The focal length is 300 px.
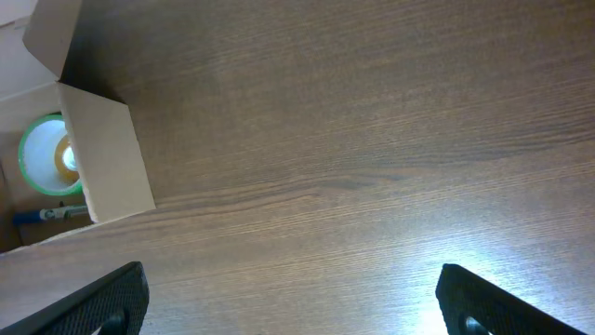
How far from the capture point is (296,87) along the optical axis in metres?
0.359

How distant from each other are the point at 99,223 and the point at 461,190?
37.9cm

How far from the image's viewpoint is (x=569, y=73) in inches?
13.07

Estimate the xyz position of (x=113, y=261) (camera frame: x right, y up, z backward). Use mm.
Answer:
(-227, -120, -376)

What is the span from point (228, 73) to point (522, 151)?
0.350m

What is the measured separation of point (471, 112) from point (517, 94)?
0.175 feet

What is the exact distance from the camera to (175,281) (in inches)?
14.51

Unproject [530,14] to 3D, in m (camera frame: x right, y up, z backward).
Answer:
(0.265, 0.171, -0.337)

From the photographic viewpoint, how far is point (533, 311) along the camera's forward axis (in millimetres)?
64

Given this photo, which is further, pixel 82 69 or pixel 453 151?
pixel 82 69

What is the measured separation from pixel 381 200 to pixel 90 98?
337mm

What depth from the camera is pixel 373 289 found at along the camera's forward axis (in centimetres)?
34.8

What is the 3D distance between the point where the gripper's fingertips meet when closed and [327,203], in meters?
0.262

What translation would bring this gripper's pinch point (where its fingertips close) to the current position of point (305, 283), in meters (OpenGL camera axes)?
(0.013, -0.103, -0.260)

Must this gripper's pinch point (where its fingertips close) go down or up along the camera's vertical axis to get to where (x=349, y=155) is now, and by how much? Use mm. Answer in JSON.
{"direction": "up", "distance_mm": 47}

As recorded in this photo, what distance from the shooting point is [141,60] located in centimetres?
37.7

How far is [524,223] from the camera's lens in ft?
1.095

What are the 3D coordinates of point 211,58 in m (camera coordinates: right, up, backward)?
(-0.102, 0.132, -0.369)

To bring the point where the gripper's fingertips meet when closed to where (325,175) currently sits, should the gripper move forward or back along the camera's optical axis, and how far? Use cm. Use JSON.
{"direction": "forward", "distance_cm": 25.9}

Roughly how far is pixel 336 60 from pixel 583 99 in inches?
10.85

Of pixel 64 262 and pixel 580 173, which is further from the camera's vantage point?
pixel 64 262

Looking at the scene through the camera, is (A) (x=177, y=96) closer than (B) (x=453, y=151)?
No

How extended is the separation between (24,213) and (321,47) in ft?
1.401

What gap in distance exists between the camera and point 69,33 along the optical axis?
12.86 inches

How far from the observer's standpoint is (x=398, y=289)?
345 millimetres
